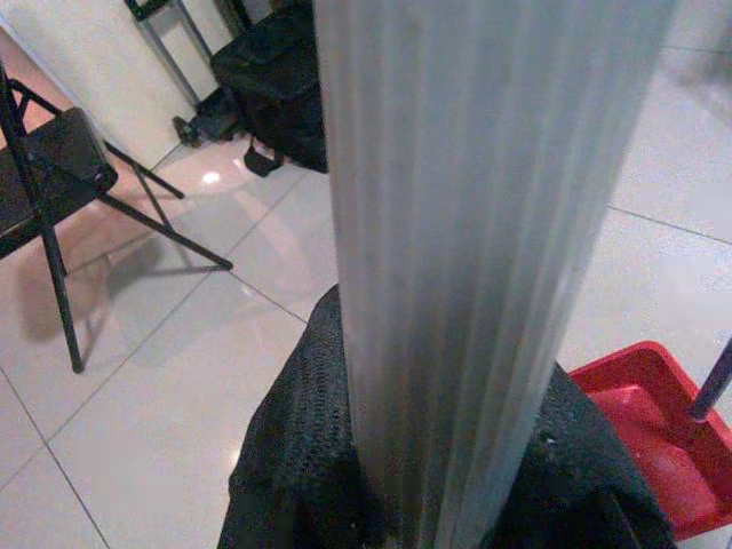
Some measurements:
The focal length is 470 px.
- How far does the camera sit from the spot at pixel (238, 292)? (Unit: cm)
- The depth is 111.6 cm.
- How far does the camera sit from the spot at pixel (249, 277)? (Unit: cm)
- The depth is 113.0 cm.
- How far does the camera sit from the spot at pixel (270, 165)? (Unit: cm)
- The depth is 132.7 cm.
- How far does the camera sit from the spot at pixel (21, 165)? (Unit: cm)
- The depth is 82.8 cm.
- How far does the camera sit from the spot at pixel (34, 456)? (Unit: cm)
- The depth is 102.2 cm.
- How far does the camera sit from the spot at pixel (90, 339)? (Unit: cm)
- The depth is 117.4 cm.
